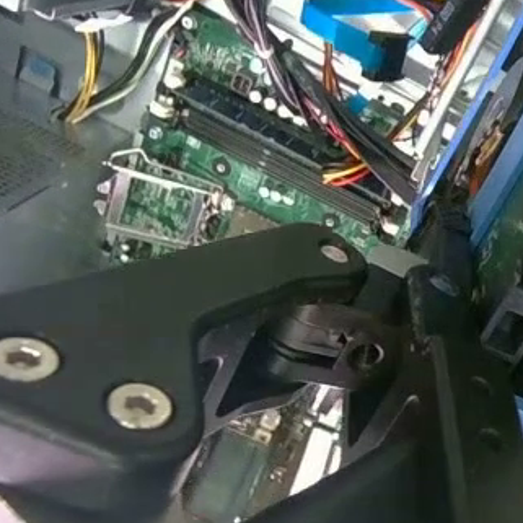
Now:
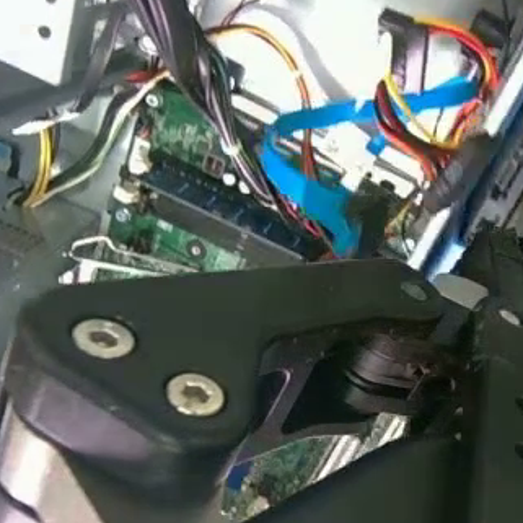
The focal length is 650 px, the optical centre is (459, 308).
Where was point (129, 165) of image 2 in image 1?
[165, 81]
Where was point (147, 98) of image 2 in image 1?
[183, 20]
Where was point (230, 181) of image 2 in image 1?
[256, 98]
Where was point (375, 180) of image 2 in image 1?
[386, 102]
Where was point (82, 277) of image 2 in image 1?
[117, 187]
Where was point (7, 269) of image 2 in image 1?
[54, 170]
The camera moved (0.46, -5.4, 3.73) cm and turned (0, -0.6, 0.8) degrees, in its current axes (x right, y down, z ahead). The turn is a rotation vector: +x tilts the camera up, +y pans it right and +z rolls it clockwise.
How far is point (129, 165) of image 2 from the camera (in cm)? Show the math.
Match in image 1: (165, 81)
Lens distortion: small
Corrected for the turn = (165, 81) rotated by (0, 0.6, -0.8) degrees = (170, 86)
Shift in y = 86 - 165 = -79 px
Pixels from centre = 86 - 308 = -222 px
Depth = (focal length × move down - pixels from centre × move ahead) / shift = (650 × (-5.4) - (-222) × 3.73) / (-79) = (-3510 - (-828.06)) / (-79) = -2681.94 / (-79) = 33.9 cm
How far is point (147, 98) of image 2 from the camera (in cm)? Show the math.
Match in image 1: (183, 20)
Lens distortion: small
Corrected for the turn = (183, 20) rotated by (0, 0.6, -0.8) degrees = (187, 25)
Shift in y = 25 - 98 = -73 px
Pixels from centre = 25 - 308 = -283 px
Depth = (focal length × move down - pixels from centre × move ahead) / shift = (650 × (-5.4) - (-283) × 3.73) / (-73) = (-3510 - (-1055.59)) / (-73) = -2454.41 / (-73) = 33.6 cm
